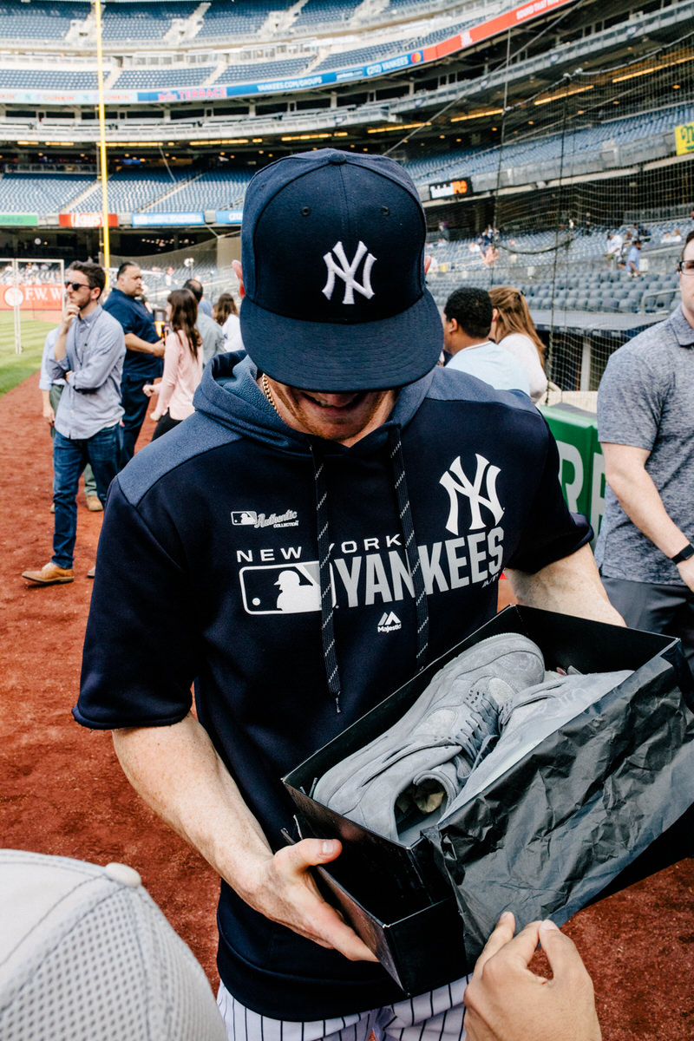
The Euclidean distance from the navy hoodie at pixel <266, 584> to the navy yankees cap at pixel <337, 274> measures 32.4cm.
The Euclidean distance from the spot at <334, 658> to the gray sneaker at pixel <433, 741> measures 16.1cm.
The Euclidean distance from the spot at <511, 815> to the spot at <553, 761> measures 6.0cm.
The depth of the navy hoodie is 114.3cm.
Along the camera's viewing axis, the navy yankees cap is 101.7cm out.
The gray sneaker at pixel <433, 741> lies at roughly 104.5cm from the camera.
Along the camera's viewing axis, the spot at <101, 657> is 112.3cm out.
